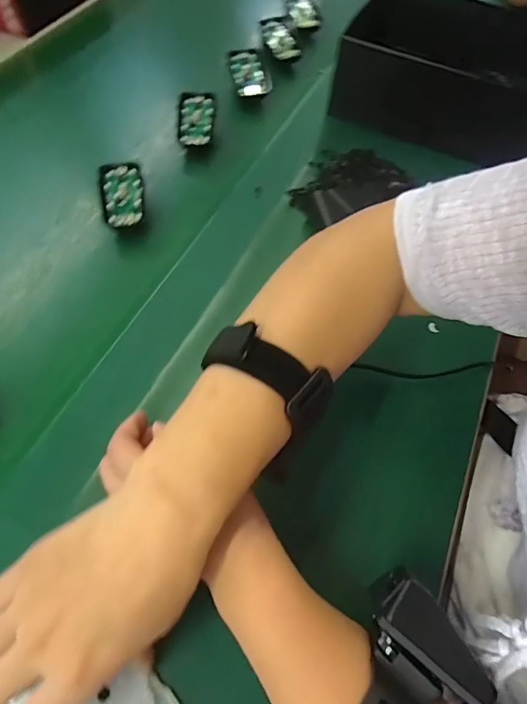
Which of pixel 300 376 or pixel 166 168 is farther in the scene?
pixel 166 168

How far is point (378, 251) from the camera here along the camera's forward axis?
25.3 cm

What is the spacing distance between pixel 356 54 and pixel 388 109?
72mm

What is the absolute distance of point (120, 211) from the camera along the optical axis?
0.423 metres

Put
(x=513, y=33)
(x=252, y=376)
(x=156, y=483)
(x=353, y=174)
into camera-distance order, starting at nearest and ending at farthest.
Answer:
1. (x=156, y=483)
2. (x=252, y=376)
3. (x=353, y=174)
4. (x=513, y=33)

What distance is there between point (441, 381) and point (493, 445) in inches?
3.07

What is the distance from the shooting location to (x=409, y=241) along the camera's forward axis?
241mm

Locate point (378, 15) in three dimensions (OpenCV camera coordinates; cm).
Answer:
(13.4, -39.1, 50.3)

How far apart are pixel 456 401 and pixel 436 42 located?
0.468 meters

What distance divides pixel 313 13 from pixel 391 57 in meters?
0.242

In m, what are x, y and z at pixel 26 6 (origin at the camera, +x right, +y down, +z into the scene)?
(-0.314, -0.458, 0.573)

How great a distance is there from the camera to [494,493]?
0.335 metres

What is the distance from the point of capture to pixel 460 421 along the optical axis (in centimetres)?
35.3

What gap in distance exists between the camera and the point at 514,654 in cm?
21.4

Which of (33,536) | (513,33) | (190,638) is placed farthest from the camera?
(513,33)

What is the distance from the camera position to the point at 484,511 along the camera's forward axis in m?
0.333

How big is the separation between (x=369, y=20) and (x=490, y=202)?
1.353ft

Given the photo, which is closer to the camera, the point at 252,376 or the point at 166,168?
the point at 252,376

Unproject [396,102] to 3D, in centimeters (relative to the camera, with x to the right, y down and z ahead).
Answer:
(15.3, -28.8, 49.9)

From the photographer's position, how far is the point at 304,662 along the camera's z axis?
0.213m

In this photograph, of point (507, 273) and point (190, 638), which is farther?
point (190, 638)

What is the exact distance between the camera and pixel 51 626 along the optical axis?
190 millimetres

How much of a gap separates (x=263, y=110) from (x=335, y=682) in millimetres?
576
